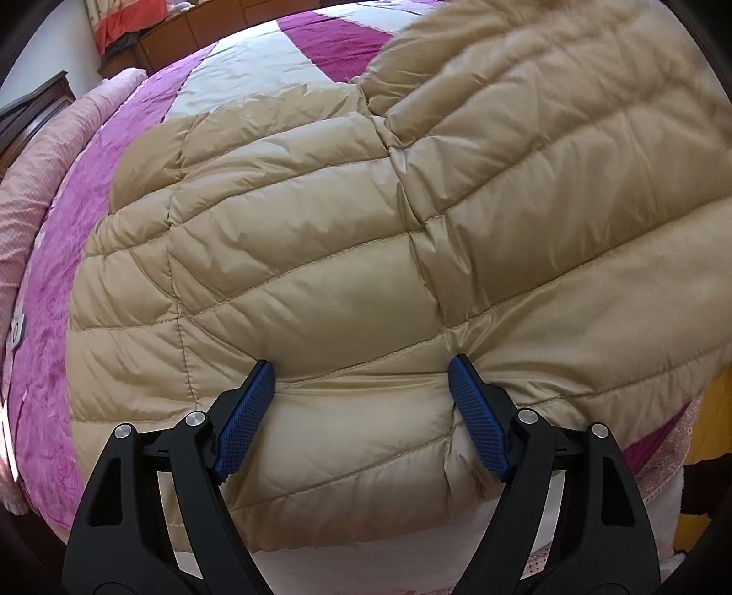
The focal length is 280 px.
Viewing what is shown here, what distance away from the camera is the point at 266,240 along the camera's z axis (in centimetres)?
11.1

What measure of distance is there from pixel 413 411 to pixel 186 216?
138 millimetres

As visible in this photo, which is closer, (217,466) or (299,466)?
(217,466)

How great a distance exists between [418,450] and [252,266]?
0.326ft

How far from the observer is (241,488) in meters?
0.08

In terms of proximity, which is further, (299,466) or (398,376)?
(398,376)

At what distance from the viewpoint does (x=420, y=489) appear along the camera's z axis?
3.28 inches

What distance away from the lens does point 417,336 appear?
0.363 feet

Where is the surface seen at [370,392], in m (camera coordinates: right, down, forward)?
(0.002, 0.040, 0.106)

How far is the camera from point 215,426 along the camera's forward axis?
0.06 m

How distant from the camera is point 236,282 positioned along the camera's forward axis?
0.11m

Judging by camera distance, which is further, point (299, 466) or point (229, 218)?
point (229, 218)

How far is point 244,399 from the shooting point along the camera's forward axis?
0.253 ft

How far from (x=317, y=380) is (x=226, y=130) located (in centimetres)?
15.2

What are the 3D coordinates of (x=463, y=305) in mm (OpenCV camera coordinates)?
(39, 5, 107)

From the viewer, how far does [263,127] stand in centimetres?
13.5

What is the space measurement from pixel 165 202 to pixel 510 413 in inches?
7.21

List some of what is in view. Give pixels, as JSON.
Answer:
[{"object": "striped bed", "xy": [238, 60]}]
